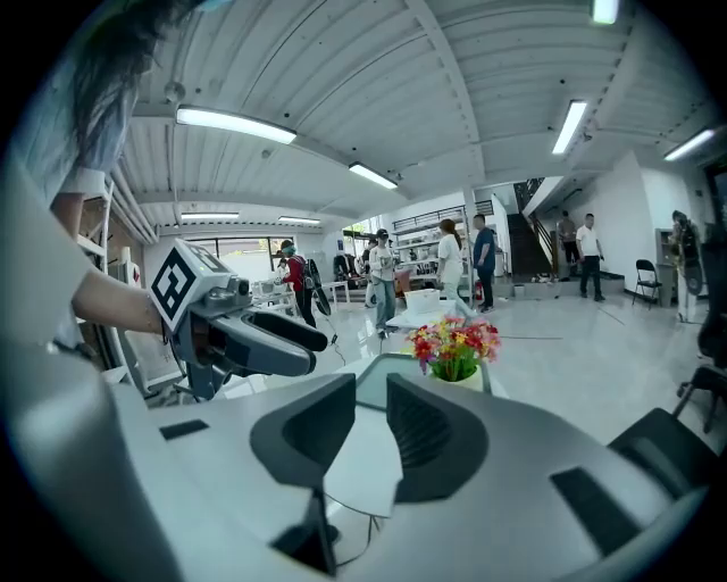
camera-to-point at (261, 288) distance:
2.3 metres
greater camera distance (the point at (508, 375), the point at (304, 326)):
The point at (508, 375)
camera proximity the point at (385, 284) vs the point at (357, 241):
The point at (385, 284)
